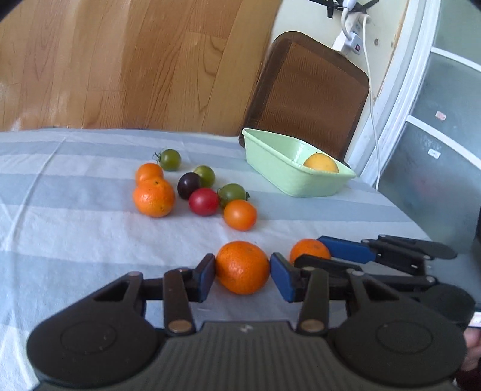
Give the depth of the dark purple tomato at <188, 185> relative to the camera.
22.8 cm

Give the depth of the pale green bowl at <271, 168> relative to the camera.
33.1 cm

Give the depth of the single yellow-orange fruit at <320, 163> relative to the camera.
33.6 cm

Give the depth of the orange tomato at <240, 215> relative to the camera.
20.9 cm

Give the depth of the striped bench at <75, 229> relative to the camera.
14.8 cm

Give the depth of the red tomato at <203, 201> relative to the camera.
21.0 cm

